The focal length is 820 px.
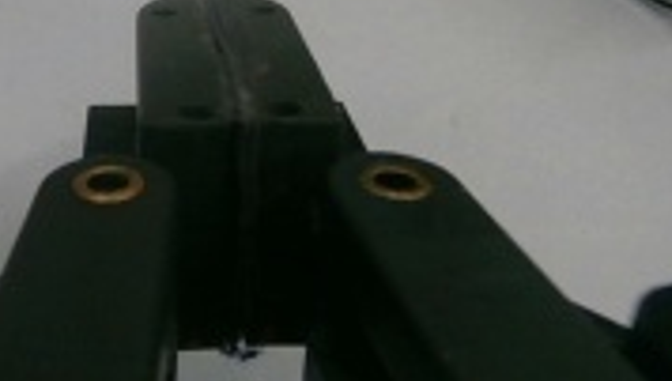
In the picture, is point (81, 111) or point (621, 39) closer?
point (81, 111)

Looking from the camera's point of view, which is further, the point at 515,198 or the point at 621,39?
the point at 621,39

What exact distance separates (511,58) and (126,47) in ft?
0.249

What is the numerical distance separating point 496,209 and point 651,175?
1.29 inches

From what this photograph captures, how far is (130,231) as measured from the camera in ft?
0.229

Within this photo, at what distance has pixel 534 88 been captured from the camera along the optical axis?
0.167 metres

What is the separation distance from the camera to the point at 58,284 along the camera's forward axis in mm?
63

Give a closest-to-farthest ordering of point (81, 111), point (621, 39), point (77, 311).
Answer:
point (77, 311)
point (81, 111)
point (621, 39)

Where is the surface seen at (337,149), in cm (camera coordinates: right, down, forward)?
(0.0, -0.4, 8.8)

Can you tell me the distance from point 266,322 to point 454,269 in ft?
0.089

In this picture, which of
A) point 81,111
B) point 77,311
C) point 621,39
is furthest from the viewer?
point 621,39

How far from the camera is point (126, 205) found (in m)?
0.073

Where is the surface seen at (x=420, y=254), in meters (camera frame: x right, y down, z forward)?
(0.007, 0.005, 0.072)

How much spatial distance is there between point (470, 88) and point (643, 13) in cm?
5.0

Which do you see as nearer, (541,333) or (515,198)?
(541,333)

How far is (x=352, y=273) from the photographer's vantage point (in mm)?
76

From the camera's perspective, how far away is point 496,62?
6.65 inches

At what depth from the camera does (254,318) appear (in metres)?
0.090

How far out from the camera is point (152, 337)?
0.060 m

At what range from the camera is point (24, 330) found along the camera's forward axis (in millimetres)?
58

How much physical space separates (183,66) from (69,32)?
0.200 feet

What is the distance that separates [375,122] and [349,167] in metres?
0.070

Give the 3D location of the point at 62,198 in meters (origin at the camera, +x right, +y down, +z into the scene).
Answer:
(-0.025, 0.001, 0.073)
